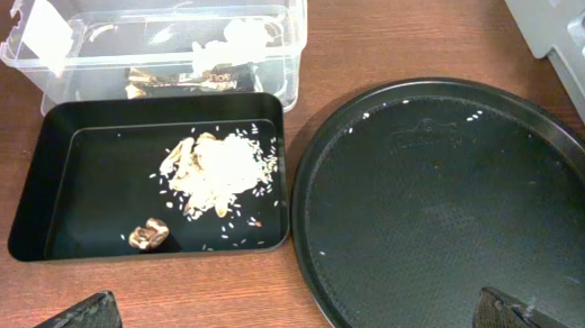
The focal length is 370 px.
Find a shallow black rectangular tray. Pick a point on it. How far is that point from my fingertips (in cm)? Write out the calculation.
Where the fingertips would meet: pixel (296, 310), depth ~ 9.5 cm
Shallow black rectangular tray: pixel (92, 197), depth ~ 40.3 cm
Ahead = object depth - fingertip depth = 40.3 - 9.5 = 30.8 cm
Right of the fingertips ~ -22.9 cm
Down from the fingertips ~ -1.6 cm
Distance = sqrt(ahead**2 + right**2 + down**2) = sqrt(30.8**2 + (-22.9)**2 + (-1.6)**2) = 38.4 cm
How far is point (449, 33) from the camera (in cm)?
52.7
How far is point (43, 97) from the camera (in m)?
0.453
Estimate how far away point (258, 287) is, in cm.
36.9
